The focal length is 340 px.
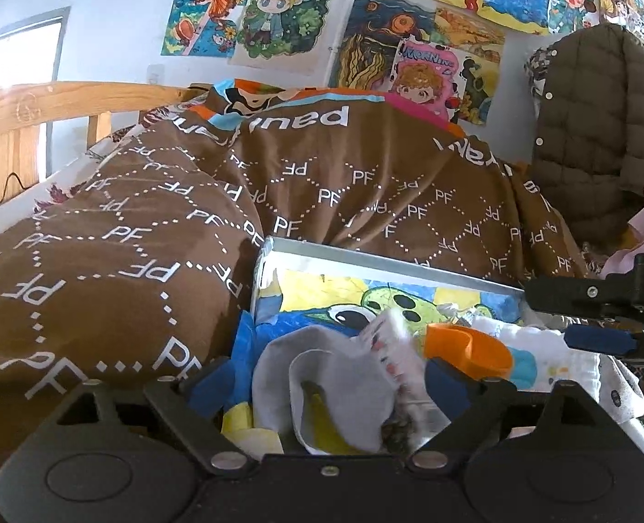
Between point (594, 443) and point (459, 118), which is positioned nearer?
point (594, 443)

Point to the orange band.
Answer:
(469, 351)

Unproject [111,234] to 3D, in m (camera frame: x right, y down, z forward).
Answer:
(-0.163, -0.023, 0.231)

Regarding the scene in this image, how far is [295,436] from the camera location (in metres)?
0.150

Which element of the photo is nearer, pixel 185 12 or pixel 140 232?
pixel 140 232

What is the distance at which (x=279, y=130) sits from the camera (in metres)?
0.561

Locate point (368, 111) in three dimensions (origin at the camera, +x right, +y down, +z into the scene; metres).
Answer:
(0.085, -0.280, 0.594)

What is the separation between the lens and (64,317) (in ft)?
0.418

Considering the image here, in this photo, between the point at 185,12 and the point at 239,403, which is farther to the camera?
the point at 185,12

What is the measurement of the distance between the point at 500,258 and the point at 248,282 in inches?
15.87

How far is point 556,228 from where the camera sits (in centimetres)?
51.9

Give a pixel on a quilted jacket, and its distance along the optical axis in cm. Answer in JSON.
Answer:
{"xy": [602, 114], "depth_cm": 56.9}

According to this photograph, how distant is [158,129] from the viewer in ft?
1.607

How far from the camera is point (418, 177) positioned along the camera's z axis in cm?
52.3

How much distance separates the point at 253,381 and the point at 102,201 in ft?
0.817

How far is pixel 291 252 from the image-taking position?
351 millimetres

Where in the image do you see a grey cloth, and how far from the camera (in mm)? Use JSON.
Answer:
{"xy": [327, 385], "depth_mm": 178}

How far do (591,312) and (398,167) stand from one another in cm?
45.2

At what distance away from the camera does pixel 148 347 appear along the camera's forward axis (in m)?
0.148

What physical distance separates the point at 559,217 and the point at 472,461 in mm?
770

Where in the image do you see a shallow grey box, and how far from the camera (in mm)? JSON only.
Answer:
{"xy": [372, 259], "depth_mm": 370}
